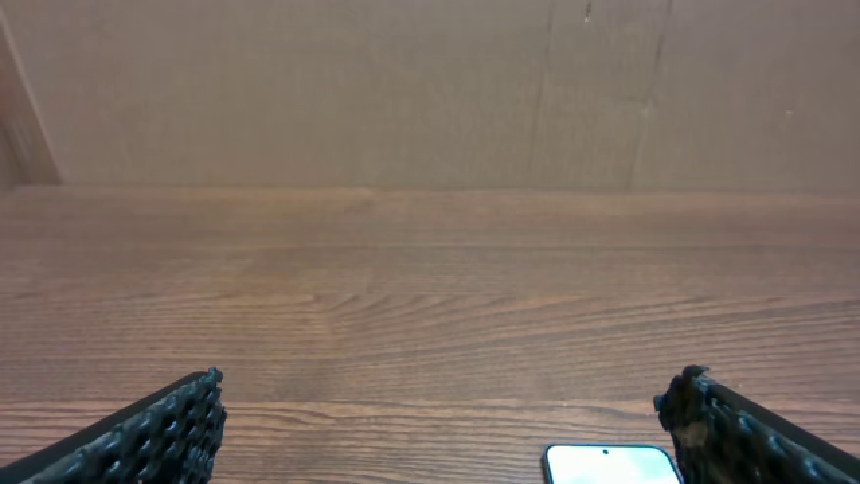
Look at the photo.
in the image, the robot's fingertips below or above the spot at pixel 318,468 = above
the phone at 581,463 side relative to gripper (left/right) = right
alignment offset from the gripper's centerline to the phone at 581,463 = 0.089 metres to the right, 0.157 metres down
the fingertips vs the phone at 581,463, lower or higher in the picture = higher
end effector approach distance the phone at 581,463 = 0.102 metres
